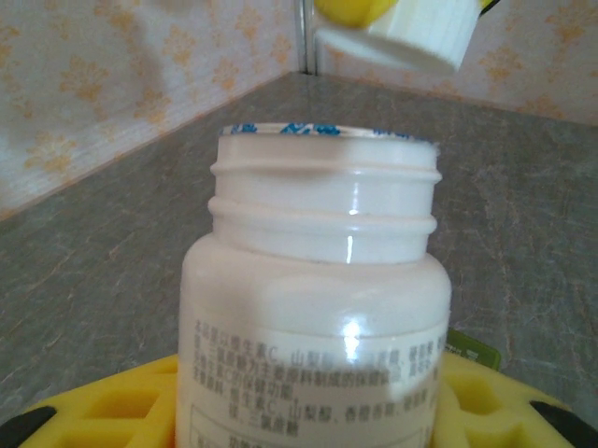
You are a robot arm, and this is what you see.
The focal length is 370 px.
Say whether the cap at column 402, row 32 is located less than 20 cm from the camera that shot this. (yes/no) yes
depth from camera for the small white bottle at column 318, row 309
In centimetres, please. About 4.9 cm from the camera.
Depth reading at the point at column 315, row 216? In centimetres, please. Estimated at 5.1 cm.
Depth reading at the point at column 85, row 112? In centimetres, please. Depth: 44.1 cm.
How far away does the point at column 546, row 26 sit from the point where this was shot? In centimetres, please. Maybe 48.4 cm.
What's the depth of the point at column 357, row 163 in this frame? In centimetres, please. Somewhere near 5.1 cm.
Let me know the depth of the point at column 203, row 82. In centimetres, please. 56.3 cm or so.
